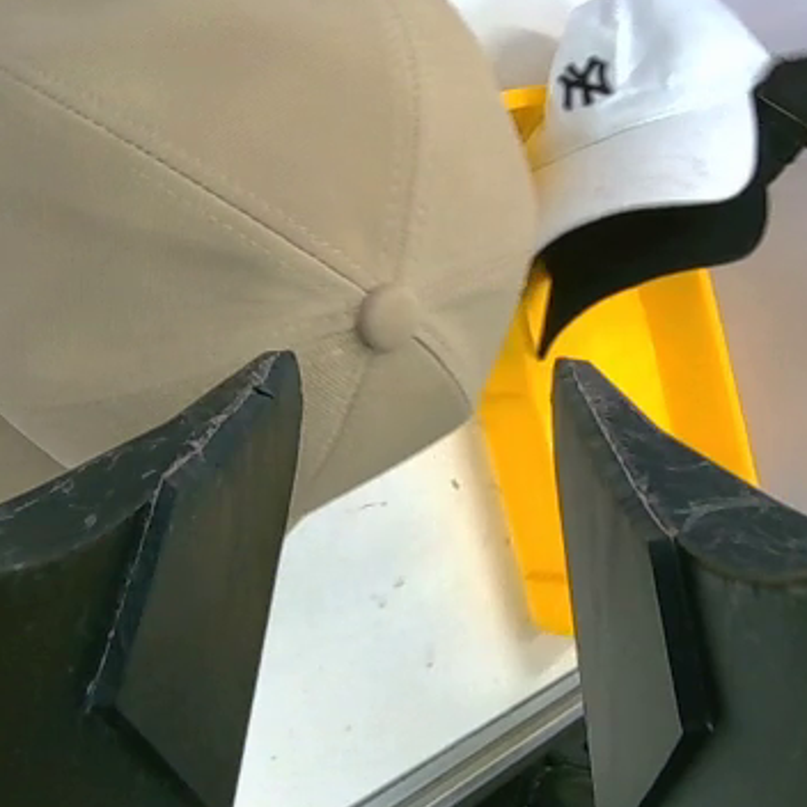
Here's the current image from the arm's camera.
> If crop_x is updated from the white cap at <659, 95>'s center x to the tan cap at <198, 202>'s center x, does the crop move toward the left or right? Format: JSON
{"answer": "left"}
> Suppose the black cap at <659, 251> gets nudged to the left in the picture; would it end up more centred? Format: JSON
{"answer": "yes"}
> Stretching a string straight from the camera to each, which of the tan cap at <198, 202> or the black cap at <659, 251> needs less string? Format: JSON
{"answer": "the tan cap"}
> From the camera's view, which side of the black cap at <659, 251> should you push, right or left, to slide it away from the tan cap at <198, 202>? Format: JSON
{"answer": "left"}
> If the black cap at <659, 251> gets picked up only if it is not farther from the camera than the tan cap at <198, 202>, does the black cap at <659, 251> get picked up? Format: JSON
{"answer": "no"}
